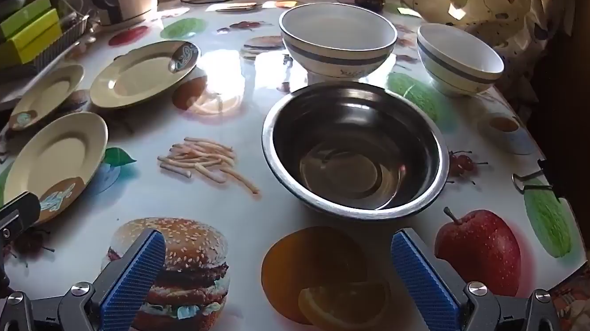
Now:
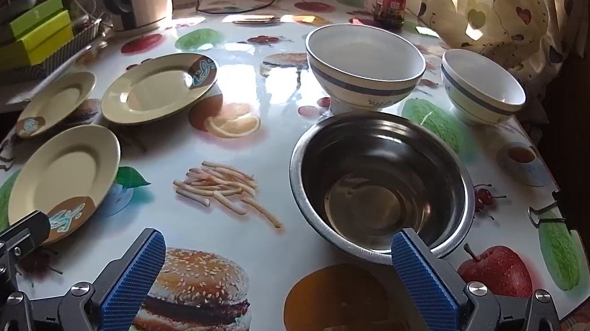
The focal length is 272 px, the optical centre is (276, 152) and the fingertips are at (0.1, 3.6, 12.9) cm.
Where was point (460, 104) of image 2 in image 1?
[437, 75]
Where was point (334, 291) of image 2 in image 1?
[310, 252]
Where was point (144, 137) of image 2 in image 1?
[130, 120]
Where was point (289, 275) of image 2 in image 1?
[266, 237]
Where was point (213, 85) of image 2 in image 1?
[195, 67]
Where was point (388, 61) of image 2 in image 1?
[359, 33]
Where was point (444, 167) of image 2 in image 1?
[417, 130]
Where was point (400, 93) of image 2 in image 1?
[372, 63]
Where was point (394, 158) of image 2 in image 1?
[368, 124]
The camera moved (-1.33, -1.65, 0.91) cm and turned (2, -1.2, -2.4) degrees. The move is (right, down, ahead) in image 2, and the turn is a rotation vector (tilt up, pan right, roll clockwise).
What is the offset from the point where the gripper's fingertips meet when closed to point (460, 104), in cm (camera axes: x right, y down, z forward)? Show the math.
In image 1: (437, 75)
Lens distortion: too large to triangulate
Estimated depth: about 23.2 cm
Right of the camera: about 19.1 cm
Down from the camera: about -4.9 cm
From the fingertips = (right, down, depth) - fingertips = (19.1, -4.9, 23.2) - (0.1, 3.6, 12.9) = (19.0, -8.5, 10.3) cm
If I closed now, would that point be between the fingertips? no
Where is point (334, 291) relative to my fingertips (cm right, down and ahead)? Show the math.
In image 1: (310, 252)
Lens distortion: too large to triangulate
Estimated depth: about 14.8 cm
Right of the camera: about 3.5 cm
Down from the camera: about 8.5 cm
From the fingertips = (right, down, depth) - fingertips = (3.5, 8.5, 14.8) - (0.1, 3.6, 12.9) = (3.4, 4.9, 1.9) cm
If I closed now, would that point be between the fingertips? no
